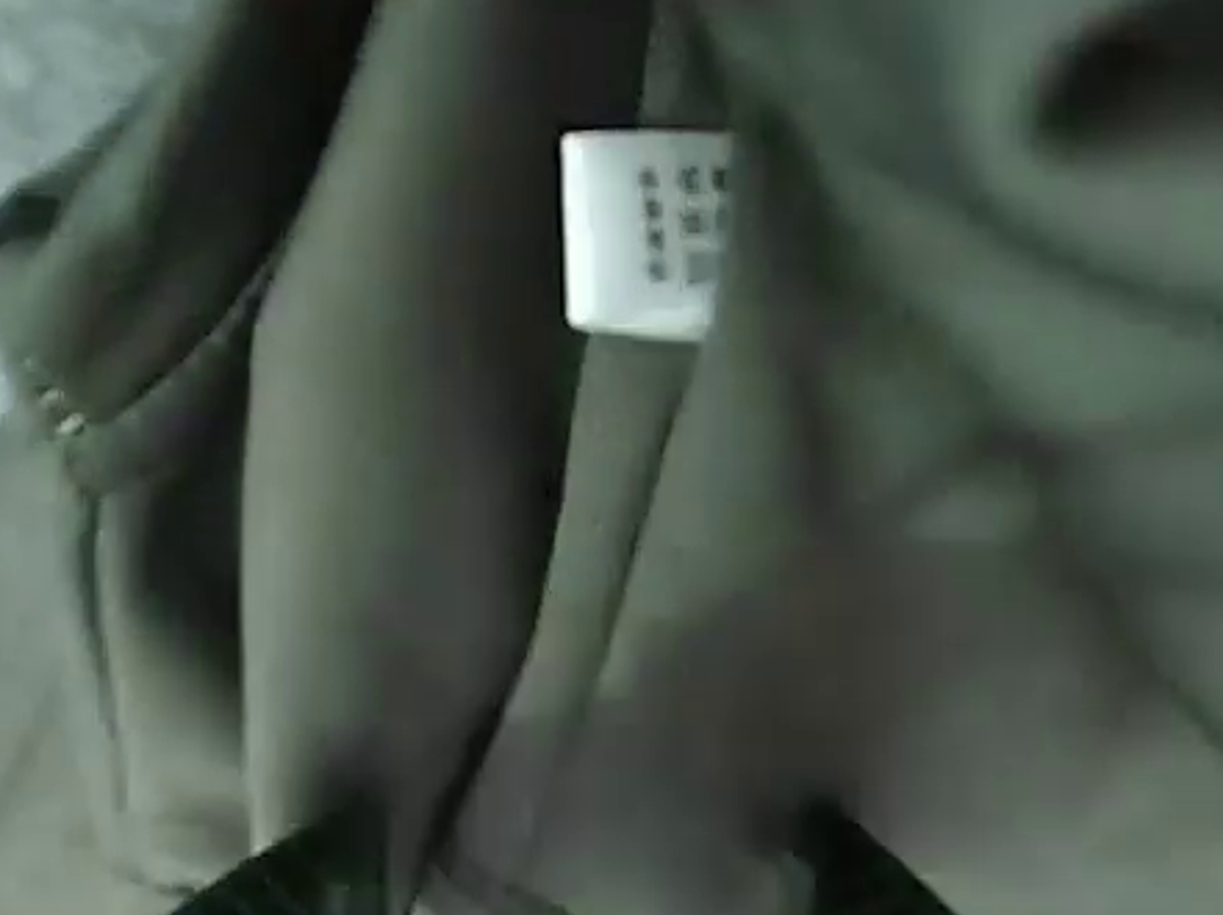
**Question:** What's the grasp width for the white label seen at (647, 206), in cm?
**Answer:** Close to 1.6 cm.

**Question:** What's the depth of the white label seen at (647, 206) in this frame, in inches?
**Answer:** Around 4.7 in.

